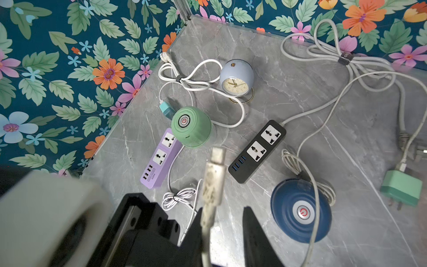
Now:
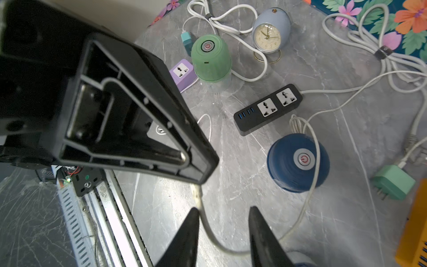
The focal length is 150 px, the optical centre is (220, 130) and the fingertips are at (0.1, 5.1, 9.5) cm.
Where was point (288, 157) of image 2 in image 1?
[288, 212]
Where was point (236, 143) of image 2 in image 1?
[240, 193]
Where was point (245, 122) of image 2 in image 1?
[241, 172]
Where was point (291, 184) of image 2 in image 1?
[298, 239]
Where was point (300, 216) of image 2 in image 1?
[324, 253]
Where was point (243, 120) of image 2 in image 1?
[238, 171]
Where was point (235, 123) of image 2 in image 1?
[232, 176]
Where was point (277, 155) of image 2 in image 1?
[278, 209]
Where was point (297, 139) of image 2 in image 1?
[292, 190]
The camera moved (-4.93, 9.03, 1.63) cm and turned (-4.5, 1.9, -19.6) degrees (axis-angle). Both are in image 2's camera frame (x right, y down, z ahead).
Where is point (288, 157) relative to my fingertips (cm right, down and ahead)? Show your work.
Match in image 1: (288, 212)
Lens distortion: small
Corrected for the turn = (288, 212) rotated by (4.5, -1.9, 19.6) degrees = (252, 213)
Shift in y = 213 - 157 = 56 px
Pixels from centre = 213 - 130 = 83 px
Depth = (focal length * move down - pixels from centre * move ahead) / shift = (150 * 9.03 - 83 * 1.63) / 56 = (1354.5 - 135.29) / 56 = 1219.21 / 56 = 21.8 cm
Right of the camera ≈ 10.0 cm
Down from the camera ≈ 3.7 cm
Offset = (right, down, depth) - fingertips = (10.0, 3.7, 21.8) - (0.1, 5.1, 9.5) = (9.9, -1.4, 12.3) cm
Between the fingers? no
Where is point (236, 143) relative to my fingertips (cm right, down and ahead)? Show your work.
Match in image 1: (240, 193)
Lens distortion: small, but non-square pixels can throw off triangulation
Estimated depth ≈ 35.6 cm
Right of the camera ≈ 4.0 cm
Down from the camera ≈ 3.0 cm
Offset = (right, down, depth) - fingertips = (4.0, 3.0, 35.6) - (0.1, 5.1, 9.5) = (3.9, -2.1, 26.1) cm
Between the fingers? no
